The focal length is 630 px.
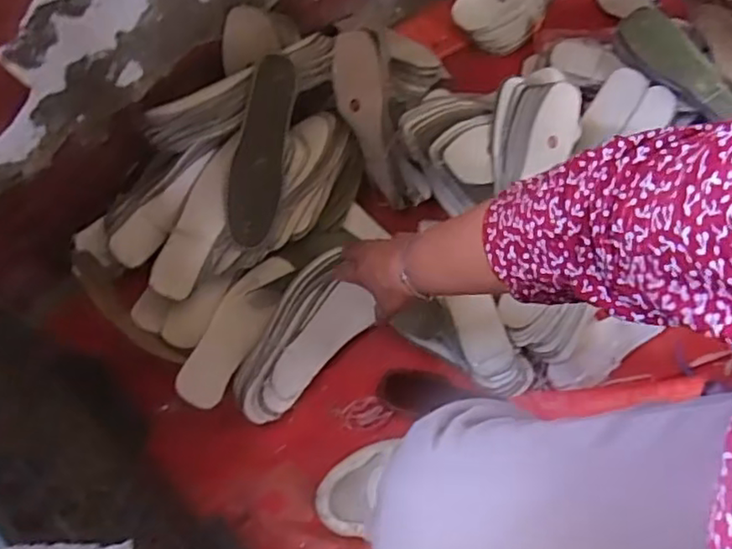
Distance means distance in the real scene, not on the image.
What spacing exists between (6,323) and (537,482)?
18.68 inches

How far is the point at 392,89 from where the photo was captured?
2.560ft

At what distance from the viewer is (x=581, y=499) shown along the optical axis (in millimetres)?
266

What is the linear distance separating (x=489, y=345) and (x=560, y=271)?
33.8 cm

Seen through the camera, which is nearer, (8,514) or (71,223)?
(8,514)

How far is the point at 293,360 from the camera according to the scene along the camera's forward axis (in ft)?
2.386

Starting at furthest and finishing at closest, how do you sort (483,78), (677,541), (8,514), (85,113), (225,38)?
(483,78), (225,38), (85,113), (8,514), (677,541)

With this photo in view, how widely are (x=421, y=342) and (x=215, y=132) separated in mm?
344

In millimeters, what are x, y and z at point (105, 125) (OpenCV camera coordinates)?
(-290, -166, 718)

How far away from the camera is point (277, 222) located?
0.778 meters

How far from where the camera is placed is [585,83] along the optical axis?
873 millimetres

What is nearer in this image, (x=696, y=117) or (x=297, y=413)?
(x=297, y=413)

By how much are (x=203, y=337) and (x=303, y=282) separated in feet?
0.473

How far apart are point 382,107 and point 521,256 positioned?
385 millimetres

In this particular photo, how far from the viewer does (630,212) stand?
0.332m

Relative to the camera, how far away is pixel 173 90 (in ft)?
2.447

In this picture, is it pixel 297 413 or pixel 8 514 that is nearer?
pixel 8 514

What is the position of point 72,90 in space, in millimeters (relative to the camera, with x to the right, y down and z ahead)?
(-295, -186, 650)

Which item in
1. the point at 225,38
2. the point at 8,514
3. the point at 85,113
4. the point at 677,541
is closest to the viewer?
the point at 677,541

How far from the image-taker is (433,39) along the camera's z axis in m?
0.953

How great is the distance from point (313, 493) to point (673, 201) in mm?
545

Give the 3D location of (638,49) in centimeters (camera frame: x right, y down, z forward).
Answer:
(36.9, -30.5, 83.4)

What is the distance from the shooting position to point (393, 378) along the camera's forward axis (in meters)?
0.758
